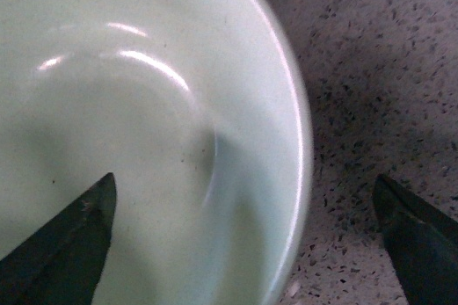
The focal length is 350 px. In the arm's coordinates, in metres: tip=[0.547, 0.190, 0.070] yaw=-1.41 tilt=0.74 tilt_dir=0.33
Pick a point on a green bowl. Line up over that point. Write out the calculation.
Green bowl: pixel (105, 110)
Going straight down, the gripper lands at: (238, 182)
Offset right in the picture ≈ -0.054 m
Offset up in the picture ≈ 0.026 m
Picture right, in the arm's axes = (cos(yaw), sin(yaw)) = (cos(-1.41), sin(-1.41)) = (0.160, -0.987)
Picture up, in the arm's axes = (-sin(yaw), cos(yaw)) = (0.987, 0.160)
Move = offset right × picture right + offset up × picture up = -0.054 × (0.160, -0.987) + 0.026 × (0.987, 0.160) = (0.017, 0.057) m
Goal = tip + move = (0.547, 0.190) + (0.017, 0.057) = (0.564, 0.247) m
Length of the move = √(0.017² + 0.057²) = 0.059 m
Already lined up (within 0.02 m)? 0.059 ≥ 0.02, so no
